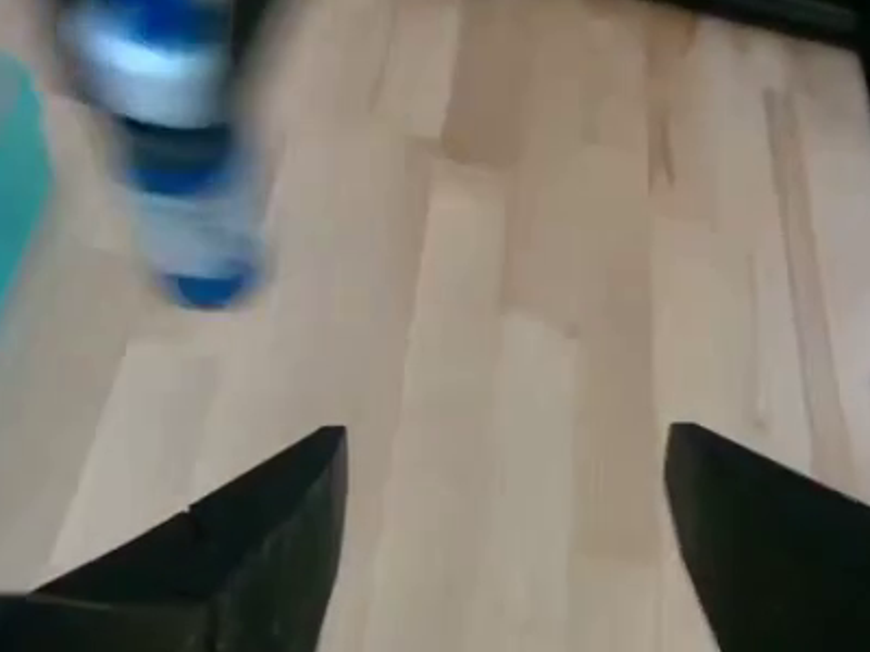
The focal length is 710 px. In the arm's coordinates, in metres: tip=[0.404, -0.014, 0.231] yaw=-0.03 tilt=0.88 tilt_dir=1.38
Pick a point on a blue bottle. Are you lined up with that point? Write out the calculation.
Blue bottle: at (146, 33)
Going straight down, the gripper lands at: (369, 640)
Error right in the picture ≈ -0.072 m
Error up in the picture ≈ 0.085 m
Picture right, in the arm's axes = (cos(yaw), sin(yaw)) = (cos(-0.03), sin(-0.03)) = (1.000, -0.030)
Picture up, in the arm's axes = (-sin(yaw), cos(yaw)) = (0.030, 1.000)
Move = error right × picture right + error up × picture up = -0.072 × (1.000, -0.030) + 0.085 × (0.030, 1.000) = (-0.069, 0.087) m
New position = tip + move = (0.404, -0.014) + (-0.069, 0.087) = (0.335, 0.073) m
Length of the move = √((-0.069)² + 0.087²) = 0.111 m
Lined up (within 0.02 m)? 0.111 ≥ 0.02, so no
